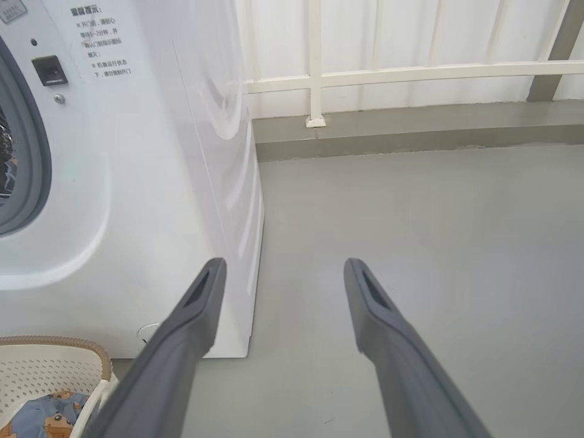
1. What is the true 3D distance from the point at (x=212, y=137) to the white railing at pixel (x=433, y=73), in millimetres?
That's roughly 925 mm.
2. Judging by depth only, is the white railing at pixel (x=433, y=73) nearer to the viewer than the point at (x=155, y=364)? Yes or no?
No.
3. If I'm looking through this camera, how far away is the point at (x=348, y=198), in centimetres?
84.7 cm.
